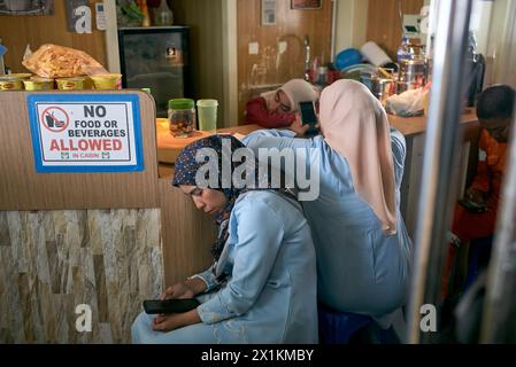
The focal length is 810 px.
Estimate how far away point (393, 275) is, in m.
2.687
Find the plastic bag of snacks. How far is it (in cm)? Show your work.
Position in the image: (61, 62)
Edge pixels: (23, 60), (105, 69)
Apparent size = sqrt((105 - 23)^2 + (69 - 60)^2) = 82 px
True size: about 27.7 cm
Distance = focal length * true size / apparent size = 810 * 27.7 / 82 = 273.6 cm
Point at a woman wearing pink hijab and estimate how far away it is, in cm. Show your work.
Position in the image: (354, 202)
Edge pixels: (333, 83), (384, 326)
Apparent size = sqrt((384 - 333)^2 + (326 - 83)^2) = 248 px
True size: about 81.2 cm
Distance = focal length * true size / apparent size = 810 * 81.2 / 248 = 265.2 cm
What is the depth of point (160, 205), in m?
2.648
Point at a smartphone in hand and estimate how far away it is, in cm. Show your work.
Position in the image: (169, 305)
Edge pixels: (144, 307), (199, 303)
Apparent size = sqrt((199 - 144)^2 + (307 - 303)^2) = 55 px
True size: about 17.3 cm
Distance = focal length * true size / apparent size = 810 * 17.3 / 55 = 254.8 cm
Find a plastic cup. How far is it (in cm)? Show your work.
Position in the image: (207, 115)
Edge pixels: (206, 100), (208, 131)
Apparent size = sqrt((208 - 206)^2 + (131 - 100)^2) = 31 px
True size: about 11.6 cm
Distance = focal length * true size / apparent size = 810 * 11.6 / 31 = 303.1 cm
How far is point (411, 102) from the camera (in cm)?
369.1
